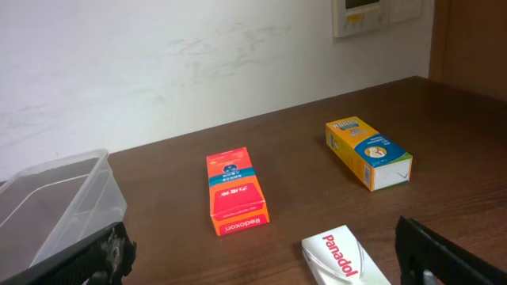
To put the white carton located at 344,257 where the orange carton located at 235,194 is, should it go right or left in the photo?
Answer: left
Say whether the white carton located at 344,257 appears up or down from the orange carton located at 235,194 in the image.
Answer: down
